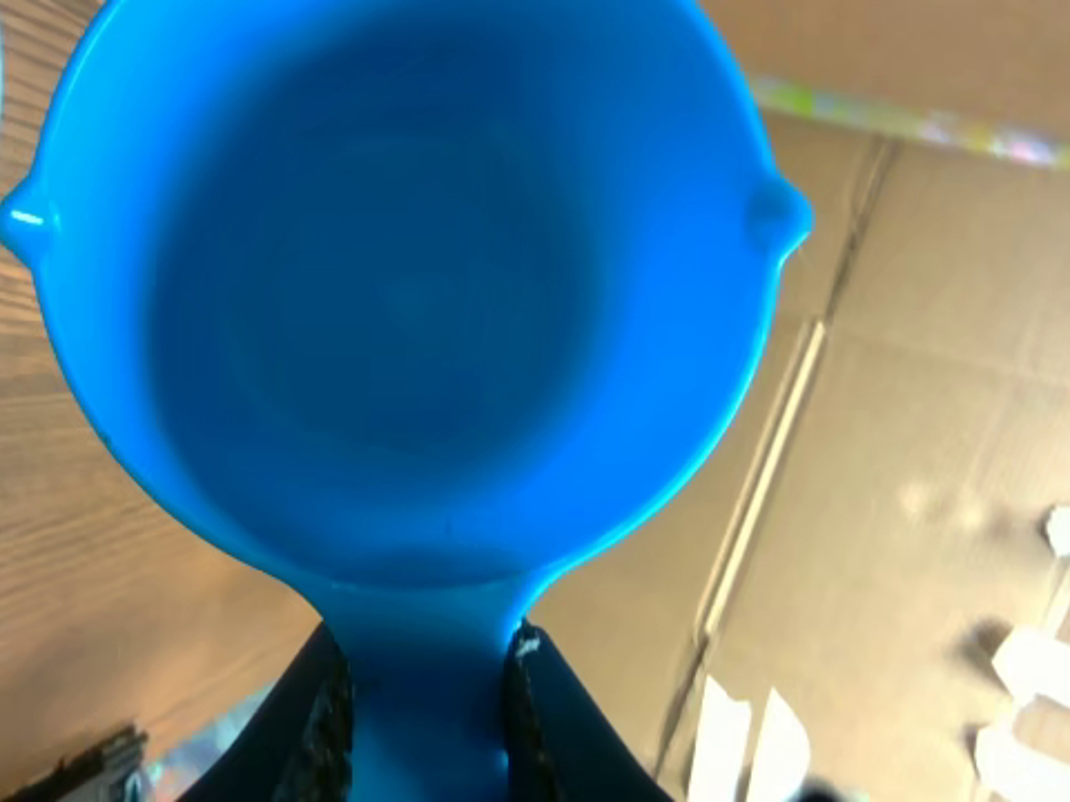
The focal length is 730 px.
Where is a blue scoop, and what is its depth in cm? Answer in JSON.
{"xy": [404, 226], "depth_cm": 11.6}
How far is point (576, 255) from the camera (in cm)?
11.1
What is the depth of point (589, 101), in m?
0.101
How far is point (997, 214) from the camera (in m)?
0.728
